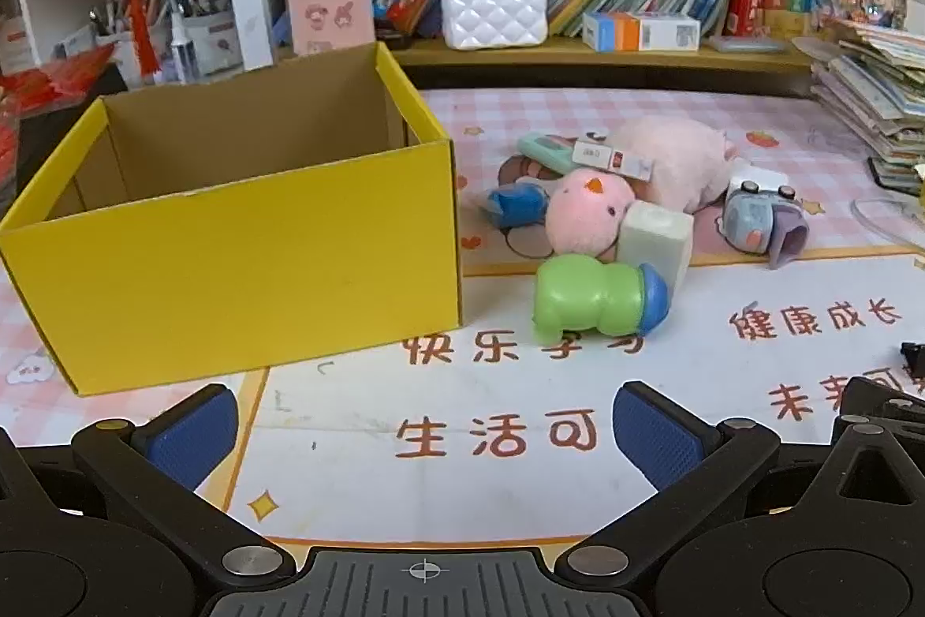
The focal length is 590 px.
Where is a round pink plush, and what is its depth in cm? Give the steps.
Location: (586, 211)
Edges: (551, 198), (618, 228)
Size in pixels = √((618 − 551)² + (228 − 198)²) = 73 px
Real size ≈ 4.4 cm
Depth = focal length × real size / size in pixels = 590 × 4.4 / 73 = 35.6 cm
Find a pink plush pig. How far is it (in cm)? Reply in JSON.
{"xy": [677, 158], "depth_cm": 38.1}
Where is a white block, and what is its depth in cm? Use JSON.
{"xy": [656, 239], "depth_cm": 32.3}
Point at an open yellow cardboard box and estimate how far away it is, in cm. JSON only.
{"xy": [236, 255], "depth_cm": 27.7}
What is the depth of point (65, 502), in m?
0.081
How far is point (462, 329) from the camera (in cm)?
33.9
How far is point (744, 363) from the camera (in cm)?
29.5
